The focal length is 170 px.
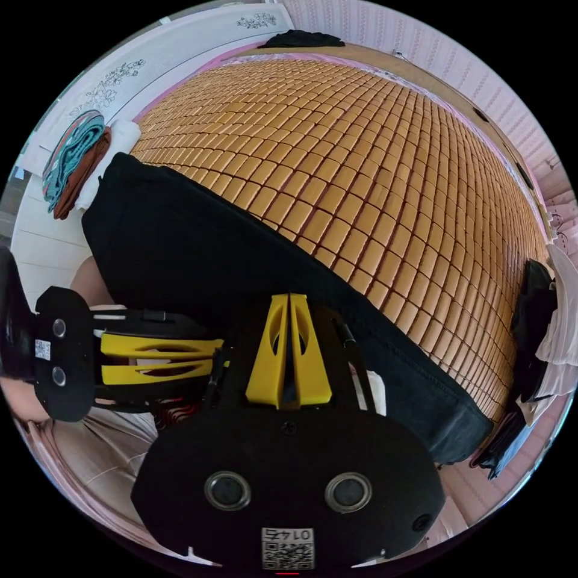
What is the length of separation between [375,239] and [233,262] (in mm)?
170

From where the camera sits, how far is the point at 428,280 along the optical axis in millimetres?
178

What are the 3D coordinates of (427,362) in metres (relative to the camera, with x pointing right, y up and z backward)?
(0.175, -0.085, -0.161)

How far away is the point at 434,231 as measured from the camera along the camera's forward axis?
180mm

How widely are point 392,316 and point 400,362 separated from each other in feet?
0.180

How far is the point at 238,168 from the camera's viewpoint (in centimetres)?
20.3

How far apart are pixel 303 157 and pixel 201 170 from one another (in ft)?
0.542

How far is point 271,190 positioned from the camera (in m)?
0.197

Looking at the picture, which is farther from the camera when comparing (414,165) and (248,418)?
(414,165)

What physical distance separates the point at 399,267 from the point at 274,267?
0.154m

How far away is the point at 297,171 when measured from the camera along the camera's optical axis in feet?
0.645

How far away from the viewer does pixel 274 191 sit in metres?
0.196

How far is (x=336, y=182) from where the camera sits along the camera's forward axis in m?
0.192

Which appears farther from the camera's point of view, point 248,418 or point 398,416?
point 398,416

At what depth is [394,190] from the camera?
0.614ft

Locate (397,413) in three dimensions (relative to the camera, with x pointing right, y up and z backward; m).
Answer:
(0.144, -0.156, -0.163)

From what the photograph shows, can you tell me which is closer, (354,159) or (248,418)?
(248,418)

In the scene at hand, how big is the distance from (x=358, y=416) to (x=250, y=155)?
1.030 ft

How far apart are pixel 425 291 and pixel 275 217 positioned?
21.5 centimetres

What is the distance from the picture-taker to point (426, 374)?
16.2 cm

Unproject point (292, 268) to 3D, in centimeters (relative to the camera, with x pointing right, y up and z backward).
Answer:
(0.3, 2.7, -17.1)
